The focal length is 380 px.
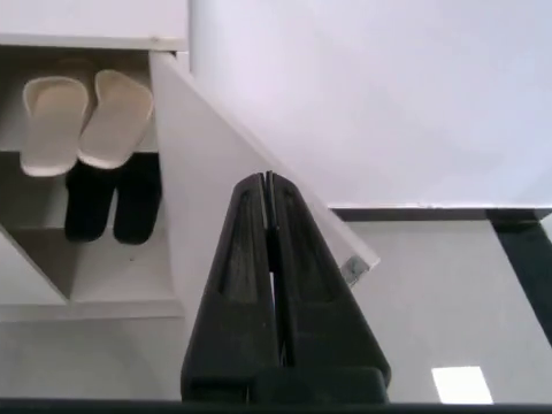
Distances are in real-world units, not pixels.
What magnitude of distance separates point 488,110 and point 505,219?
0.538 meters

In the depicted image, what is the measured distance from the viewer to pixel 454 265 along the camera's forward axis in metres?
1.208

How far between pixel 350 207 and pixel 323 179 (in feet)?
0.582

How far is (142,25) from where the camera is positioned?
33.4cm

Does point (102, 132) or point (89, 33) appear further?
point (102, 132)

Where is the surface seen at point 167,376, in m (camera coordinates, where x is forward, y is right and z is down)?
(0.962, -0.286, 0.447)

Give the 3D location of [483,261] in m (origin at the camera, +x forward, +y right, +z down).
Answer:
(1.221, 0.637, 0.169)

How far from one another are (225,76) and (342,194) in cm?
54.7

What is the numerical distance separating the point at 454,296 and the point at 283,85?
0.818 meters

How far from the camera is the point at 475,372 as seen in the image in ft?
3.519

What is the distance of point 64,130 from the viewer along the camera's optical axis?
0.527 meters

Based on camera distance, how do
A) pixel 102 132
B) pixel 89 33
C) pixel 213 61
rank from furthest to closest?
pixel 213 61 > pixel 102 132 > pixel 89 33

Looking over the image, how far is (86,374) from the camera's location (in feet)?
3.092

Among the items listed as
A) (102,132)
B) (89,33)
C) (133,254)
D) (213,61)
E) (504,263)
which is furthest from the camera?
(504,263)

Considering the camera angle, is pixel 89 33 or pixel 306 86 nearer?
pixel 89 33

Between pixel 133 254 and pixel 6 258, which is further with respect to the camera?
pixel 133 254

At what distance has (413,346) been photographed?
3.568ft

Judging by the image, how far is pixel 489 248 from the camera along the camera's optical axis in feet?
4.075

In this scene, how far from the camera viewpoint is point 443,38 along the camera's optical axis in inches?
28.59

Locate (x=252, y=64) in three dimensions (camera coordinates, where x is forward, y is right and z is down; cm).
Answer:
(74.4, -4.8, -28.3)

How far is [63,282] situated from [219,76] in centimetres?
64.4

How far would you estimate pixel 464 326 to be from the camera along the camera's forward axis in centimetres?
112.7

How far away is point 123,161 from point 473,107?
2.514ft
